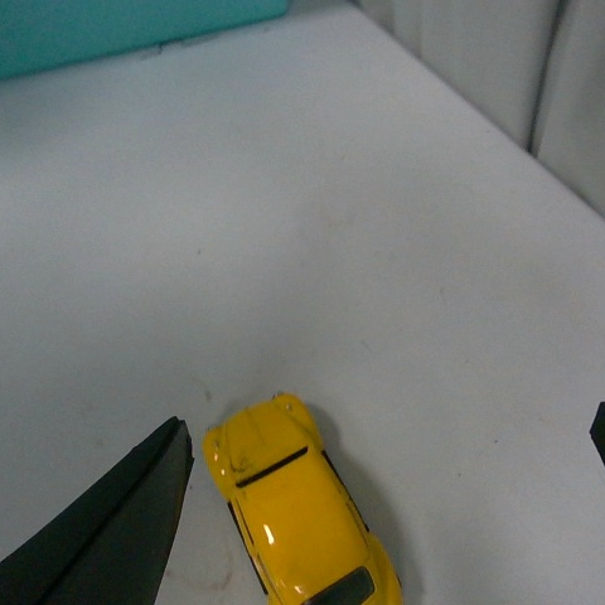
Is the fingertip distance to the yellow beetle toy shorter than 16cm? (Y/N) Y
